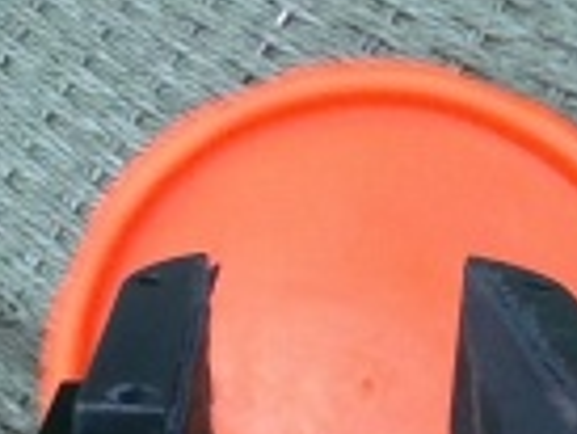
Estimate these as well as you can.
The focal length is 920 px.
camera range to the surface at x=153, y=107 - 0.266 metres.
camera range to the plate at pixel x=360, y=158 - 0.237 metres.
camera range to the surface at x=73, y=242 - 0.260 metres.
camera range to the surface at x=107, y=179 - 0.265 metres.
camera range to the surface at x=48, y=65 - 0.278 metres.
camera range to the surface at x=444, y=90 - 0.234 metres.
